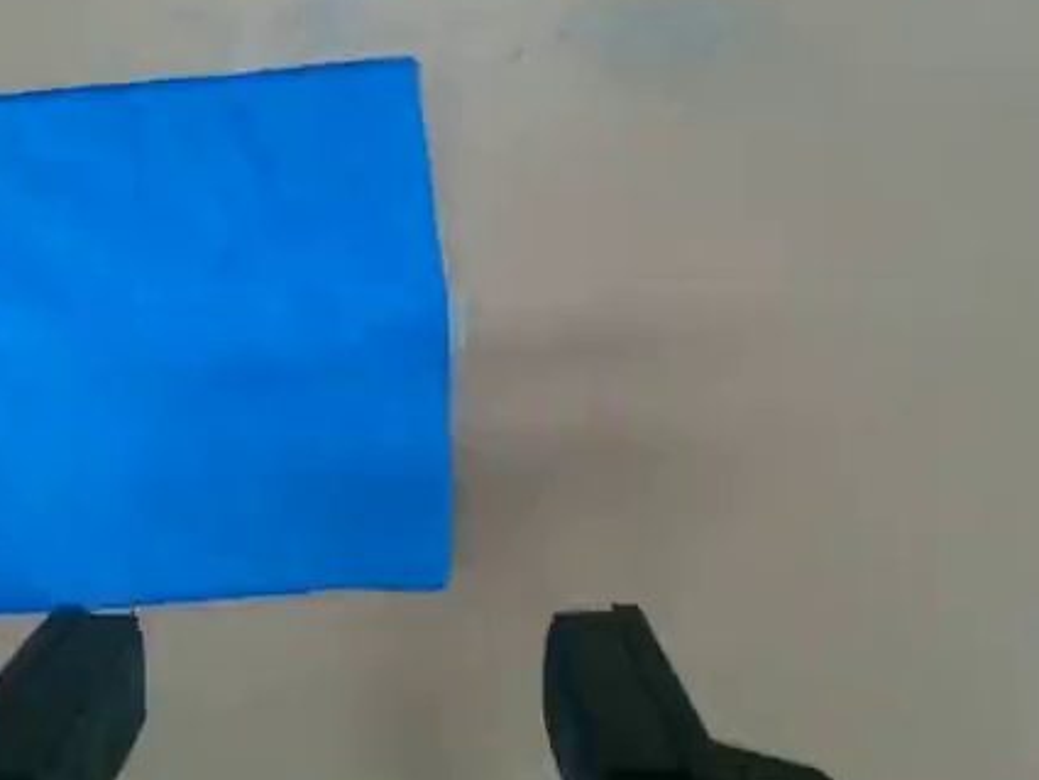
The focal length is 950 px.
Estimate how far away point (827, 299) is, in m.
0.620
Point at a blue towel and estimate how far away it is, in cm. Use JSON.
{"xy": [150, 304], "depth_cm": 60.9}
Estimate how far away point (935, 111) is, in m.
0.599
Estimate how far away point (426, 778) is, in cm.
67.9
